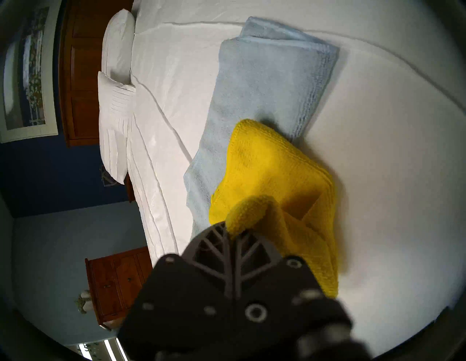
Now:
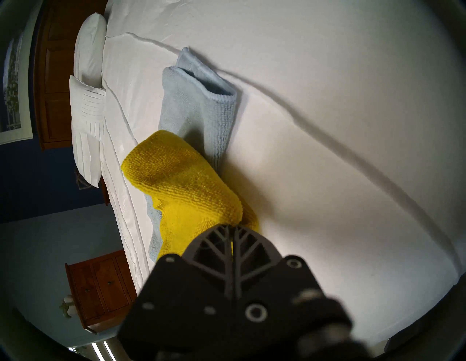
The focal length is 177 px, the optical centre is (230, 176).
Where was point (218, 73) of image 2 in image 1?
[305, 32]
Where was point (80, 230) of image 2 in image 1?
[103, 226]
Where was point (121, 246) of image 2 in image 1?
[145, 242]
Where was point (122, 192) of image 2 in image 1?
[152, 186]
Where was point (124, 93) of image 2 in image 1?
[160, 84]
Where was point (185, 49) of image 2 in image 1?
[251, 17]
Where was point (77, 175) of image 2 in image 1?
[102, 172]
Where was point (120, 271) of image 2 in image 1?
[141, 268]
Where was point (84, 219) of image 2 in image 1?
[108, 215]
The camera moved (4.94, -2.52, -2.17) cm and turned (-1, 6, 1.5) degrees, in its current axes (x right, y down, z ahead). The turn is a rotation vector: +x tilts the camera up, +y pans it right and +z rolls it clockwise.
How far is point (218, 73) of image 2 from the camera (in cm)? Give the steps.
In image 1: (305, 32)
Lens distortion: too large to triangulate
Estimated depth: about 14.0 cm
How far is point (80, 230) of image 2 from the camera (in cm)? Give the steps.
In image 1: (103, 226)
Lens distortion: too large to triangulate
Estimated depth: about 202.1 cm
